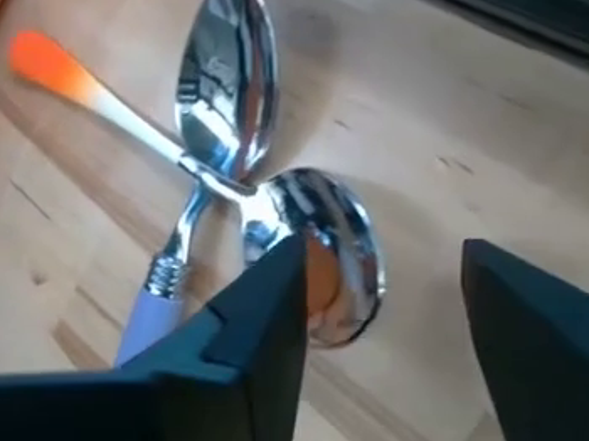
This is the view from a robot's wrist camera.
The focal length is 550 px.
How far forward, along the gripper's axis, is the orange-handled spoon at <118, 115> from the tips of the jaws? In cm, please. 6.9 cm
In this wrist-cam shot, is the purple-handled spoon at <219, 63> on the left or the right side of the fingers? Left
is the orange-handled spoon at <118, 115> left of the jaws Yes
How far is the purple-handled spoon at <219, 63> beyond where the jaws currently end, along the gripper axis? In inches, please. 1.7 in
